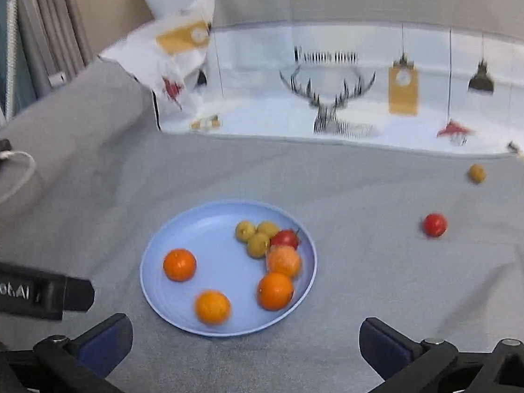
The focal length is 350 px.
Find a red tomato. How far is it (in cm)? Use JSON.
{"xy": [435, 225], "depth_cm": 39.3}
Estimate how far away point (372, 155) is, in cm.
53.7
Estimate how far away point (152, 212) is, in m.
0.482
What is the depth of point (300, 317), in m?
0.345
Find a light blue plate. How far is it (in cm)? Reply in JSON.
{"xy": [203, 229], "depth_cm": 44.2}
